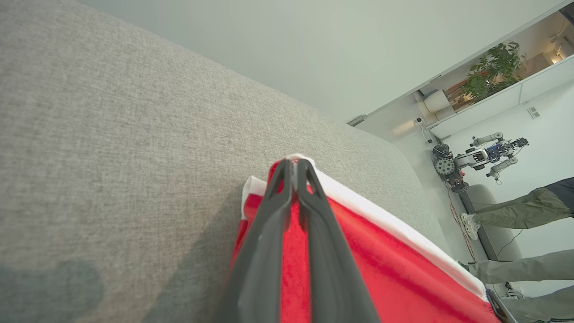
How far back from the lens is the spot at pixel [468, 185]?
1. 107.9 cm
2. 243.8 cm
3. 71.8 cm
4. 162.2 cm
2. 243.8 cm
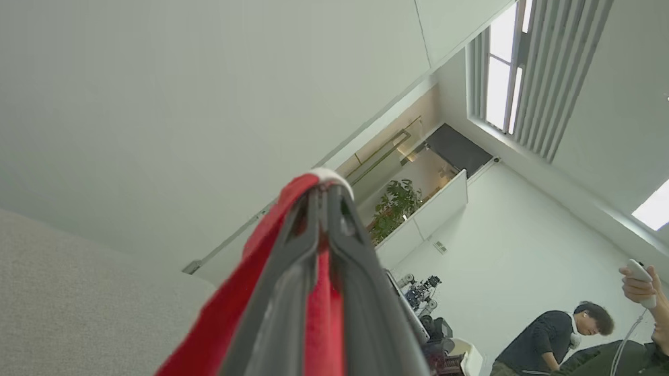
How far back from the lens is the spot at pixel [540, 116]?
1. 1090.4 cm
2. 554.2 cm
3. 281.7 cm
3. 281.7 cm
